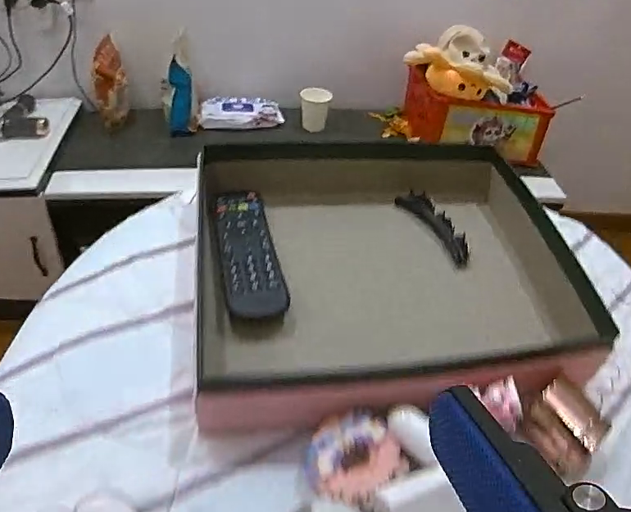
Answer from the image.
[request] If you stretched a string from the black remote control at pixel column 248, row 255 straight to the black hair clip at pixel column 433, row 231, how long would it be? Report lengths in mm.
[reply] Approximately 171 mm.
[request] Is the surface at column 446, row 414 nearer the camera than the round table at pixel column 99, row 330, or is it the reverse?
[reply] The surface at column 446, row 414.
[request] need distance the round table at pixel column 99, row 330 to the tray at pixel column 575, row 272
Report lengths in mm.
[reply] Approximately 352 mm.
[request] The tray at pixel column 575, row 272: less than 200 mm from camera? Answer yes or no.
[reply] No.
